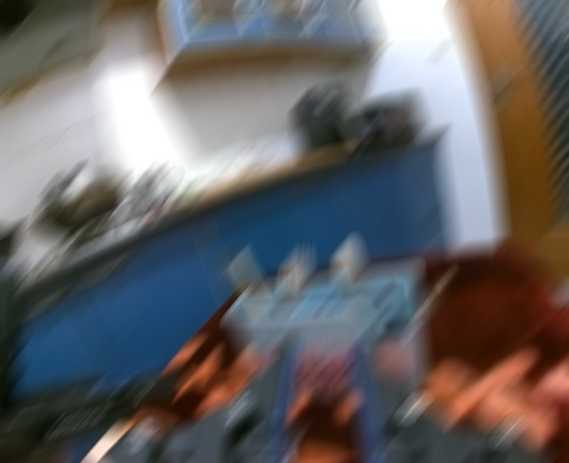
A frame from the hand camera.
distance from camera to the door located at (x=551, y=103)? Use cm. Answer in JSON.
{"value_cm": 92.2}
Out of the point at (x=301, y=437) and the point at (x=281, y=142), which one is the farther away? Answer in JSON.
{"value": "point at (x=281, y=142)"}
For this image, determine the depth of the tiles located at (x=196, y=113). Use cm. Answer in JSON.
{"value_cm": 130.8}
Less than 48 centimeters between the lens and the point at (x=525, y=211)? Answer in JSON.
{"value": false}
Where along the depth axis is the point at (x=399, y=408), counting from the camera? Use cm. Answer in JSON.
{"value_cm": 7.2}
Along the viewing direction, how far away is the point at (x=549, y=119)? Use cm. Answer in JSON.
{"value_cm": 95.4}
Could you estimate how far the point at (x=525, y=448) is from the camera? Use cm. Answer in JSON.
{"value_cm": 4.7}
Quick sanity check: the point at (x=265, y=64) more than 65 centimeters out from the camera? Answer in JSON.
{"value": true}
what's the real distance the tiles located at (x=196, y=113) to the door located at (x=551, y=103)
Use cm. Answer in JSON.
{"value_cm": 153.4}
